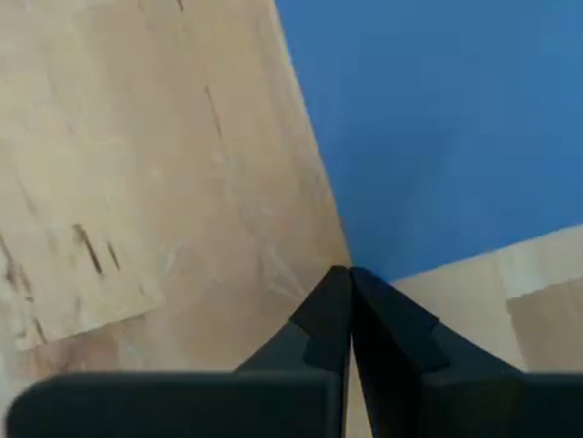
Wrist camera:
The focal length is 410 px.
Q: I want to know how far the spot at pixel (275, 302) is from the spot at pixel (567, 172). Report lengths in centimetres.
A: Close to 8.7 centimetres.
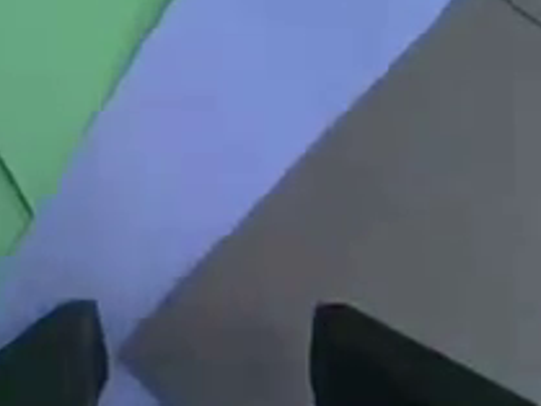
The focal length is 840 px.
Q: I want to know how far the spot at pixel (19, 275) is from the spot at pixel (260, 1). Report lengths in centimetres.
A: Close to 6.0 centimetres.
